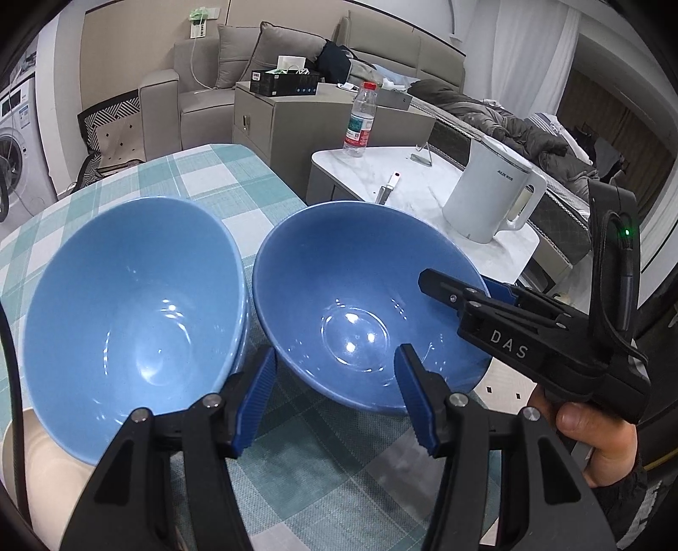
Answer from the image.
Q1. With point (431,495) as zero, what's the depth of point (462,164) (cm)?
A1. Roughly 108.4 centimetres.

Q2. Point (236,256) closer than 5.3 centimetres to the lens?
A2. No

Q3. the depth at point (387,190) (cm)?
A3. About 58.0 centimetres from the camera.

Q4. Give me the range from the camera to point (487,333). Measure in cm.
A4. That's 11.2 centimetres.

Q5. Measure point (462,164) to point (498,186), straight line. Measure in cm.
A5. Somewhere around 98.8 centimetres.

Q6. Report the depth value at point (510,120). Measure in cm.
A6. About 112.6 centimetres.

Q7. Camera-to-point (498,186) range (cm)?
A7. I'd estimate 43.9 centimetres.

Q8. Estimate the distance that separates point (487,333) and point (431,495). Measure in cm.
A8. About 15.0 centimetres, straight-line.

